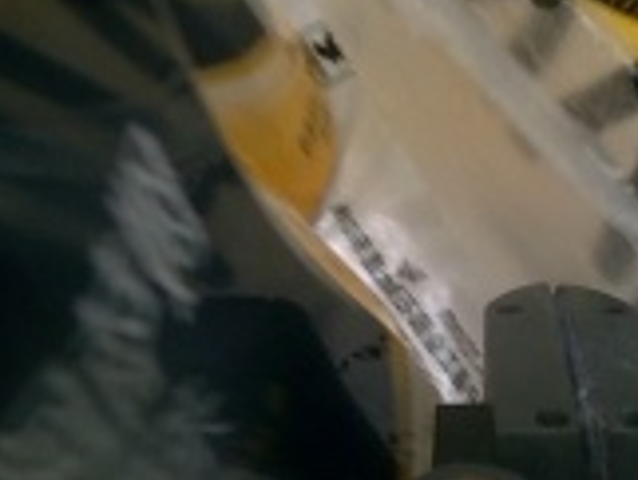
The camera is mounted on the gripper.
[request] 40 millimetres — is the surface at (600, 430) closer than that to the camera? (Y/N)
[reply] N
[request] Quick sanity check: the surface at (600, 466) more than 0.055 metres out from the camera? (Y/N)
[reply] Y
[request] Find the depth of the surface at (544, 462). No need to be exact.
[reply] Roughly 7 centimetres
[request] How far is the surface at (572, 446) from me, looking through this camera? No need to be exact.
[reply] Roughly 7 centimetres
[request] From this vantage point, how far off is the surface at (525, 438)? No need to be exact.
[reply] Roughly 7 centimetres
